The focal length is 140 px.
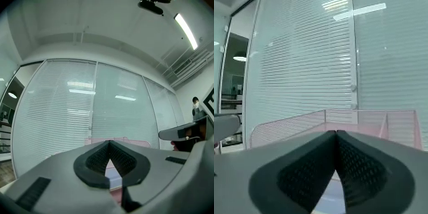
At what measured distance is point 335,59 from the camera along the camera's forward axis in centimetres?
72.6

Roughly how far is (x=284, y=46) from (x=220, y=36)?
1.393m

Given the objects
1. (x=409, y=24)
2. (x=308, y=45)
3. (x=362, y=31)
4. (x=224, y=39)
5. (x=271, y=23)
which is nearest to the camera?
(x=409, y=24)

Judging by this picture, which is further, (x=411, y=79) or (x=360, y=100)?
(x=360, y=100)

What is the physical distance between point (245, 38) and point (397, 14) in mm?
2469

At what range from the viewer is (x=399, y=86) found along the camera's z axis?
1.835 ft

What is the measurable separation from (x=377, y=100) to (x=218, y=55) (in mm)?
2051

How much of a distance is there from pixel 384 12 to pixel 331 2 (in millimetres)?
375

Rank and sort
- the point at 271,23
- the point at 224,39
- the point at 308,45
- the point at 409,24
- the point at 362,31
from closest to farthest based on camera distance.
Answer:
the point at 409,24, the point at 362,31, the point at 308,45, the point at 271,23, the point at 224,39

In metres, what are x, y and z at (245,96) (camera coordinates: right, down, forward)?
(-0.703, -0.071, 1.219)

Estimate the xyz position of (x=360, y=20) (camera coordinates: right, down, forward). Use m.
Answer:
(0.214, -0.463, 0.615)

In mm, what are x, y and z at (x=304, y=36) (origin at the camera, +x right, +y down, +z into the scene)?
(-121, -468, 838)

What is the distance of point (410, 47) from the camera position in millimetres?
504

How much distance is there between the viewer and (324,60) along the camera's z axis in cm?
76.6

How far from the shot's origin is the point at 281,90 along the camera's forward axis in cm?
97.3

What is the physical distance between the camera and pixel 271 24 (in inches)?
40.70

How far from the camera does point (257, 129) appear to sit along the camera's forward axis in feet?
0.865

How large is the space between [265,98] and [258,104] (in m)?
0.099

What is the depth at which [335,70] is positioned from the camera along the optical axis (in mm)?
733

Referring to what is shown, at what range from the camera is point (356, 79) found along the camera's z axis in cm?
66.5

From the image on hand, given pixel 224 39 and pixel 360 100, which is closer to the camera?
pixel 360 100

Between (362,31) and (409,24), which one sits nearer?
(409,24)

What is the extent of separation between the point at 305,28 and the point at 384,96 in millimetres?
680
